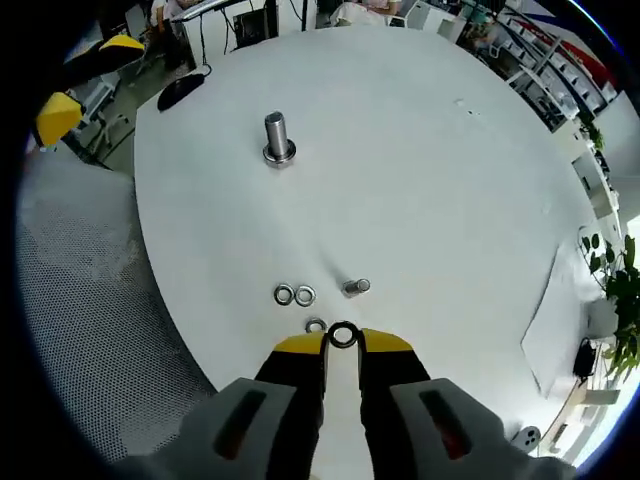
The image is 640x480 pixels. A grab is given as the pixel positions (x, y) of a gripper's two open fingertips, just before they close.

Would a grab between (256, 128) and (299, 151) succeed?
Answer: Yes

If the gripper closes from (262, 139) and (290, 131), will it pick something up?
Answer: Yes

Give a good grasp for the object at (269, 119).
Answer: [[258, 144], [297, 134]]

